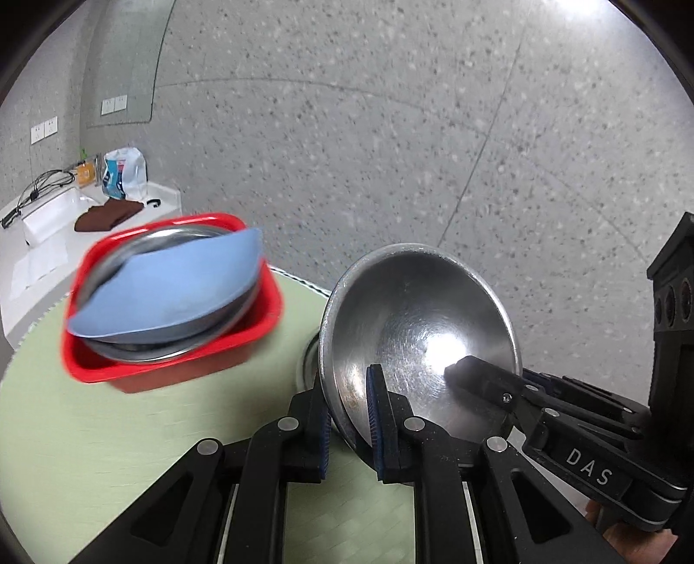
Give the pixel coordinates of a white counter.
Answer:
(45,296)

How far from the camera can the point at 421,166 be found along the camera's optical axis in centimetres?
41.6

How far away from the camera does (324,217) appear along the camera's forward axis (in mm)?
542

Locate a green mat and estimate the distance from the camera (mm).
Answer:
(143, 438), 187 mm

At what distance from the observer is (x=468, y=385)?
164 mm

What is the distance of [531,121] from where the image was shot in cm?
29.2

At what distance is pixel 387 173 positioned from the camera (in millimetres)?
444

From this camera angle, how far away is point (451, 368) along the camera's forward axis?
0.179 metres

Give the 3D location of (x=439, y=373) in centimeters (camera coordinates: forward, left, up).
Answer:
(18.0, -6.1, -4.7)

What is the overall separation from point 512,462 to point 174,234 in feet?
1.280

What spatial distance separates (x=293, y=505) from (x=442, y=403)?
0.517 feet

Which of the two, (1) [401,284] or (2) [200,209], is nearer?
(1) [401,284]

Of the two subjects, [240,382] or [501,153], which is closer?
[240,382]

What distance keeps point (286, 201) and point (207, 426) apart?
472mm

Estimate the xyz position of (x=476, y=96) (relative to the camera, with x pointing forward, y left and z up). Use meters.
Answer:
(0.305, -0.198, 0.330)

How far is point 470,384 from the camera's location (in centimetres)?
16.1

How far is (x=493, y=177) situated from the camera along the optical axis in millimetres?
379

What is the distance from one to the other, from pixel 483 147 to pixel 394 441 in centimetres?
45.3

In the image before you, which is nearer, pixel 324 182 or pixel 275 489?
pixel 275 489
